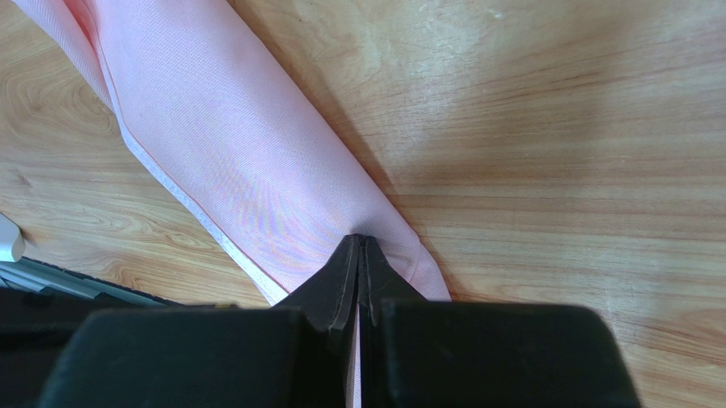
From the camera, how far is the napkin at (256, 170), in cm?
15.1 centimeters, roughly.
Find the distance between the surface at (367, 264) and the camera. Use cm.
Looks like 11.0 centimeters.
What's the depth to the surface at (390, 100), in cm?
12.0 centimeters from the camera.
camera to the surface at (286, 214) distance pls
Use cm.
I'd say 15.6 centimeters.
